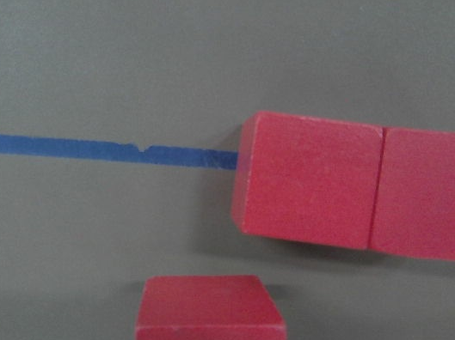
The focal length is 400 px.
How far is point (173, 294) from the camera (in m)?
0.167
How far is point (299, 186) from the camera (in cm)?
15.9
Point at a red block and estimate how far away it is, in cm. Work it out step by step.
Pixel: (203, 322)
Edge pixels: (137, 322), (283, 322)
Span in the image = 283 − 137 = 146 px
Actual span ≈ 5.0 cm
Distance from the camera = focal length × actual span / span in the image = 400 × 5.0 / 146 = 13.7 cm
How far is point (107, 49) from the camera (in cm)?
21.0
